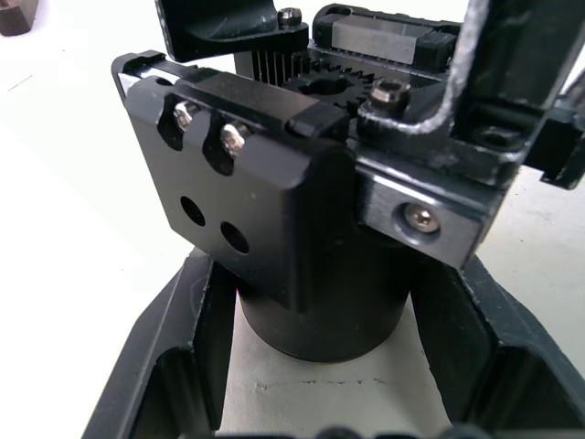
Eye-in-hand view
Question: Estimate the camera's range to the surface at (32, 273).
Options: 23.5 centimetres | 47.6 centimetres | 11.6 centimetres
Answer: 11.6 centimetres

Question: Between the surface at (164, 289) and the surface at (570, 233), which is nearer the lens?
Options: the surface at (570, 233) | the surface at (164, 289)
Answer: the surface at (164, 289)

Question: Which is closer to the camera if you compare the surface at (46, 337) and the surface at (345, 73)?
Options: the surface at (345, 73) | the surface at (46, 337)
Answer: the surface at (345, 73)

